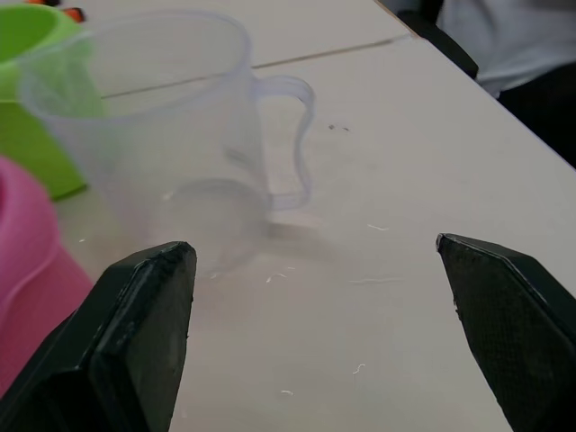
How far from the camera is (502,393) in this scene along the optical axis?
71 mm

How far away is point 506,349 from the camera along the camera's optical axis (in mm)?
69

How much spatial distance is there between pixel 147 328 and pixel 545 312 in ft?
0.228

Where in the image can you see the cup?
[153,135]

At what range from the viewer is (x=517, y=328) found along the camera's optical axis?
0.217ft

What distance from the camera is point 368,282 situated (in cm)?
17.1

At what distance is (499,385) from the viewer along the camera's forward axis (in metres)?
0.072

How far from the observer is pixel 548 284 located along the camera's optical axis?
6.4 cm

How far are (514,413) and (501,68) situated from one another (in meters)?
0.769

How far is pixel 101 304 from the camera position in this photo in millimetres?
60

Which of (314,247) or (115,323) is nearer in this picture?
(115,323)

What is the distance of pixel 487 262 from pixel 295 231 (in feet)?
0.418

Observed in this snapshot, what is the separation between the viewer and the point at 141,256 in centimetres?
7.6

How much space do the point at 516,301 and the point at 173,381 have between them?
0.233 ft

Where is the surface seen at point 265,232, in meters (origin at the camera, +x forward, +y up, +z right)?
(0.197, -0.011, -0.013)

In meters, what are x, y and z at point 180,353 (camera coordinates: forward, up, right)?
(0.082, -0.033, -0.025)
